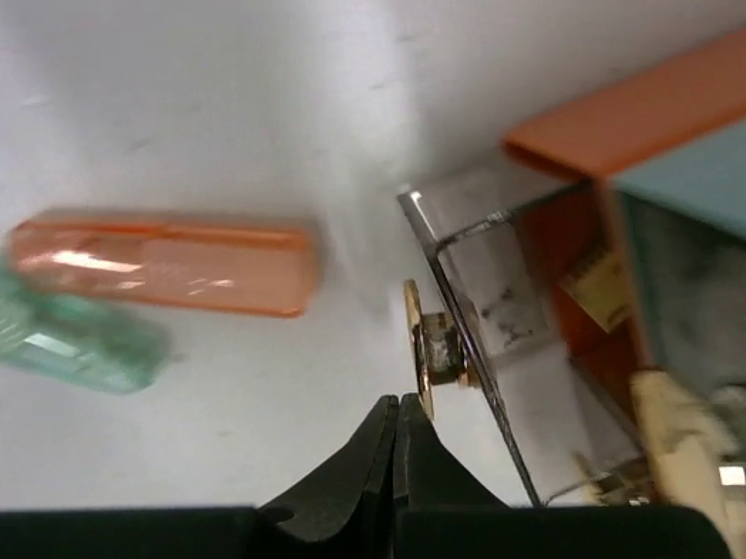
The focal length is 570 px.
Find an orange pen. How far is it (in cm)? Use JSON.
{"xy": [164, 259], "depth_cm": 16.1}
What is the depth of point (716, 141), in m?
0.096
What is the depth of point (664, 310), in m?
0.101
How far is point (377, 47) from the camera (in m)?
0.157
